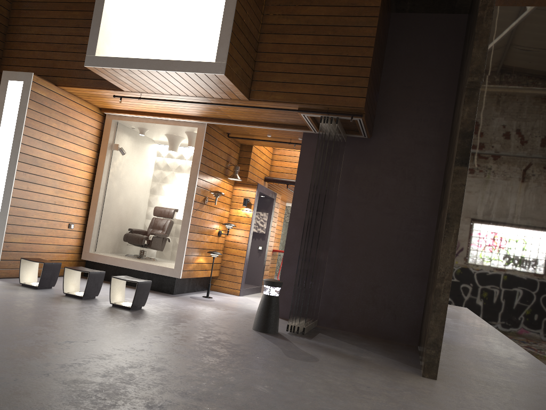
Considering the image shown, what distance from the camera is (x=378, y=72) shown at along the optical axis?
22.9ft

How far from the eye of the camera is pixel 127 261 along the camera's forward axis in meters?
8.31

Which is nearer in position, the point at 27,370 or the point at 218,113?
the point at 27,370

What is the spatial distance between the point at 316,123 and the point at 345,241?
1876 mm

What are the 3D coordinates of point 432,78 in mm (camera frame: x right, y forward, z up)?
(2446, 7258, 2309)

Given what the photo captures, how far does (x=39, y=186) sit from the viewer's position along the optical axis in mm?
7419

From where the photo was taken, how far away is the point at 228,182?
9414 millimetres

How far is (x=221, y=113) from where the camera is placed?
24.6 ft

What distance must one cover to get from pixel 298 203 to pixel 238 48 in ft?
8.81

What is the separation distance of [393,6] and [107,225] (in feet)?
20.4

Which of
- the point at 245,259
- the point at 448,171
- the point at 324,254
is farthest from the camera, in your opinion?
the point at 245,259

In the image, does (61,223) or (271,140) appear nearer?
(61,223)

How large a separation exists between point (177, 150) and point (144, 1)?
9.58 ft

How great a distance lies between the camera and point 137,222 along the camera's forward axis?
9899mm

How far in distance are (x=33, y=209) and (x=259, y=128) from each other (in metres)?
3.84

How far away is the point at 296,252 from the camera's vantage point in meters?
7.64

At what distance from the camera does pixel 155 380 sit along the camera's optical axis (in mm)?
3590

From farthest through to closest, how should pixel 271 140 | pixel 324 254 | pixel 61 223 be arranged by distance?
pixel 271 140
pixel 61 223
pixel 324 254

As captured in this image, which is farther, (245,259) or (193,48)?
(245,259)

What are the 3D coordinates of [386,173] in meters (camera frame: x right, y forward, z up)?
(1.76, 7.34, 0.85)

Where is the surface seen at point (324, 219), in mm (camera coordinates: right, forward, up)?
(725, 6588, 125)

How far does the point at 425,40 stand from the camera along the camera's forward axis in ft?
24.0

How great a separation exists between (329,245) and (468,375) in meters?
2.67
